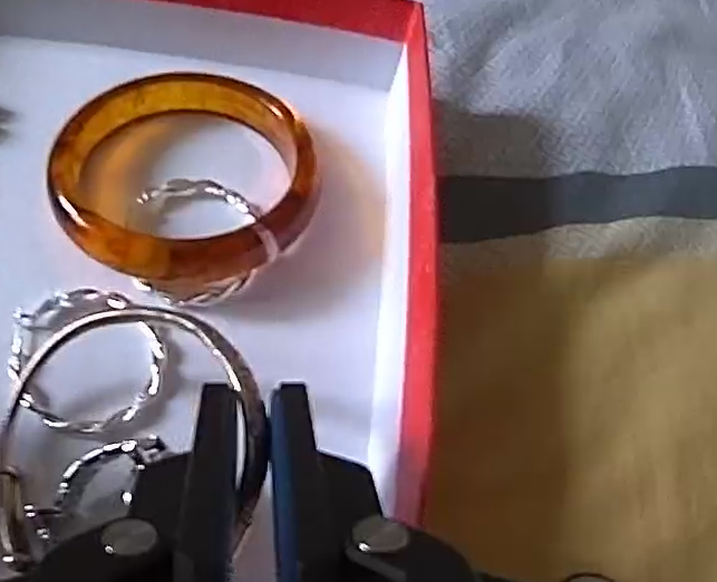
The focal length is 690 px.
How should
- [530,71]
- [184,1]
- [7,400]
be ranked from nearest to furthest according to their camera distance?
[7,400] → [184,1] → [530,71]

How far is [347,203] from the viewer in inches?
7.85

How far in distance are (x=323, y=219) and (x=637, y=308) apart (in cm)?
9.8

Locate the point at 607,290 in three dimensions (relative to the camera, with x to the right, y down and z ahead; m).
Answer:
(0.075, 0.001, 0.196)

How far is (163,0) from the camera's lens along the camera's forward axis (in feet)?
0.652

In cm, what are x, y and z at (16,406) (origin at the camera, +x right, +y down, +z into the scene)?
(-8.0, 2.9, 14.6)

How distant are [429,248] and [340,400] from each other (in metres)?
0.045

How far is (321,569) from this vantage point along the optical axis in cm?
7.6

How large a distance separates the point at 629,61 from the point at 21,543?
0.290 meters

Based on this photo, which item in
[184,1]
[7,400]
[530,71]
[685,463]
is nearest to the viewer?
[7,400]

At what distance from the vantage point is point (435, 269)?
147 millimetres

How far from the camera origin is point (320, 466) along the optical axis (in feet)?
0.315

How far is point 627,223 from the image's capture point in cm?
21.2

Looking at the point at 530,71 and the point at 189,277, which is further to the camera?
the point at 530,71

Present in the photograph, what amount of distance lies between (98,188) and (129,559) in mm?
131

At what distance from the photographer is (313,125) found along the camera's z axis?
0.211m

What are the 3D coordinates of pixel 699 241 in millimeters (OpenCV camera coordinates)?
(119, -14, 216)

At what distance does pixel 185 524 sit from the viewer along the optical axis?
80 millimetres

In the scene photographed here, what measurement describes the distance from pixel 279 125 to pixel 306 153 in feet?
0.053

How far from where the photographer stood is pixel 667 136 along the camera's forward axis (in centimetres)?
24.7

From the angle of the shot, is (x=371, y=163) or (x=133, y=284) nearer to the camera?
(x=133, y=284)

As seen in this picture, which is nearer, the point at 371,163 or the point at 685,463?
the point at 685,463

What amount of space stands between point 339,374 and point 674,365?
0.324ft
